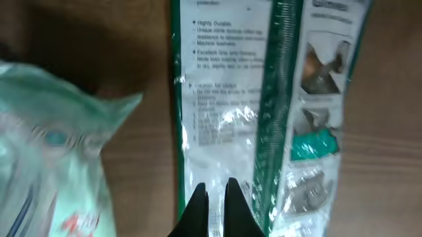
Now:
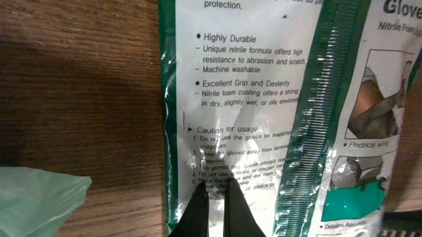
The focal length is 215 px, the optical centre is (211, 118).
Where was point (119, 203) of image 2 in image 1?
[148, 138]
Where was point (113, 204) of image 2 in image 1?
[145, 138]
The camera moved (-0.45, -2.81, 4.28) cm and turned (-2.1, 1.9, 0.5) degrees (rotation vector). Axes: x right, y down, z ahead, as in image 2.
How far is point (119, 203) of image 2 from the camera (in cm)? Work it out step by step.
In image 1: (148, 138)
Lens distortion: small
Corrected for the turn = (148, 138) rotated by (2.1, -1.9, -0.5) degrees = (141, 131)
Shift in y = 131 - 203 = -72 px
Pixels from centre = 131 - 118 = 13 px
Depth = (focal length * move down - pixels from centre * move ahead) / shift = (215 * (-2.81) - 13 * 4.28) / (-72) = (-604.15 - 55.64) / (-72) = -659.79 / (-72) = 9.2 cm
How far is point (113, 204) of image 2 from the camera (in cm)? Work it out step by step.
In image 1: (145, 138)
Lens distortion: small
Corrected for the turn = (145, 138) rotated by (2.1, -1.9, -0.5) degrees = (137, 131)
Shift in y = 131 - 204 = -73 px
Pixels from centre = 131 - 118 = 13 px
Depth = (focal length * move down - pixels from centre * move ahead) / shift = (215 * (-2.81) - 13 * 4.28) / (-73) = (-604.15 - 55.64) / (-73) = -659.79 / (-73) = 9.0 cm
